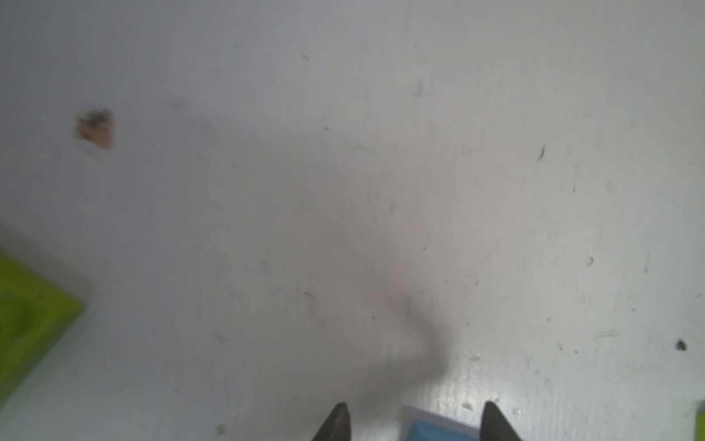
### For this image, determine the depth of the point at (476, 326). (Unit: m) Round it.
0.10

### At what distance from the camera does the point at (437, 436) appear? (Unit: m) Round it.
0.10

### I'm wondering how far the point at (151, 318) is from the point at (369, 263). (Unit: m) Round it.
0.07

### Tell me how far into the scene the point at (211, 323) sits, measured from the camera. (Unit: m) Round it.
0.10

